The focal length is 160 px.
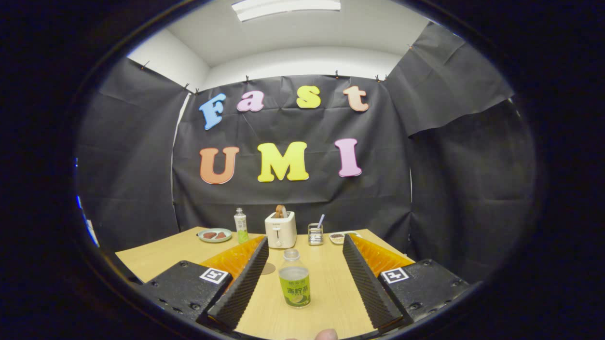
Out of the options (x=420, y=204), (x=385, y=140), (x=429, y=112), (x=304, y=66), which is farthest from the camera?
(x=304, y=66)

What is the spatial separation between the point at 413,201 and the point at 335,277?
33.08 inches

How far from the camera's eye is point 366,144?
96.2 centimetres

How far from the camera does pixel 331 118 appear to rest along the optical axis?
100.4cm

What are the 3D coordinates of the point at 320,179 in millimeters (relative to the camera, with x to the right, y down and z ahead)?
(112, 69, 962)

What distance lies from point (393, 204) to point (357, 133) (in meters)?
0.607

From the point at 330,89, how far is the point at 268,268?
1.325 m

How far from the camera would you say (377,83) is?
101.8cm

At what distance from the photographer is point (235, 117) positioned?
1.031m

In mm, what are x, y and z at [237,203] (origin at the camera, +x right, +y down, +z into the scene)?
(-435, 253, 944)

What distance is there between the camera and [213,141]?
1.012m

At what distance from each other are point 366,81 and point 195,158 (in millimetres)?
1577

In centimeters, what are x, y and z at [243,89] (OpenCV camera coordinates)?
(-49.9, -78.0, 107.0)

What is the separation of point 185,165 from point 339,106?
50.82 inches

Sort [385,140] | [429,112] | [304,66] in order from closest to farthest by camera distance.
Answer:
[429,112], [385,140], [304,66]

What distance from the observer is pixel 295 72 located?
1.114 m

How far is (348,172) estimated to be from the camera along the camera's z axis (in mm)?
955

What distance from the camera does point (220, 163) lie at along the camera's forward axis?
987 millimetres

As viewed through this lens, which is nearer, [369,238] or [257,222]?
[369,238]

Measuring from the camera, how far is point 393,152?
925 mm

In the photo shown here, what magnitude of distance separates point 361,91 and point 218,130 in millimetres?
1160

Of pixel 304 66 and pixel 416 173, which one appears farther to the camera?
pixel 304 66

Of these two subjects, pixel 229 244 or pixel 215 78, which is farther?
pixel 215 78
